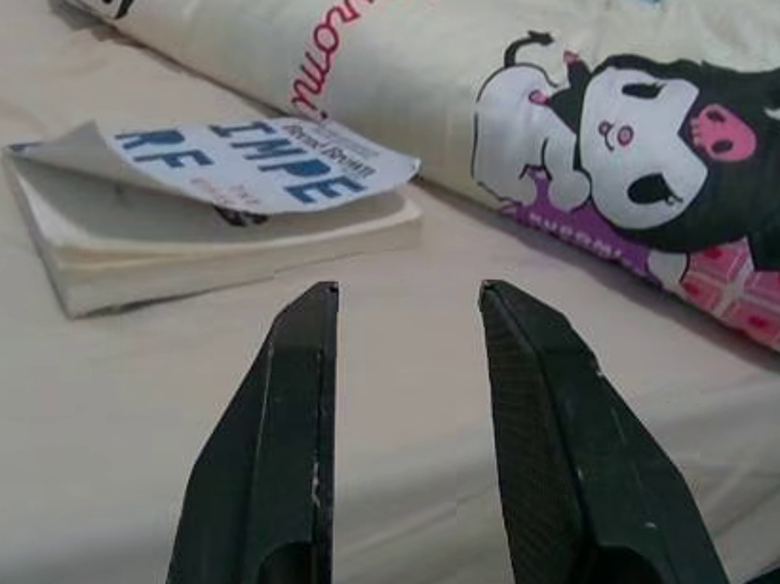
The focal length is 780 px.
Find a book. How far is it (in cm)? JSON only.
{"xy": [120, 240], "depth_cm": 37.4}
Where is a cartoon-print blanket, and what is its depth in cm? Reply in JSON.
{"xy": [739, 153], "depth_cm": 41.4}
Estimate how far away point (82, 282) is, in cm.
35.1
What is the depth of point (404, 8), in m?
0.508
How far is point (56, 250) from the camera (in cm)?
36.0
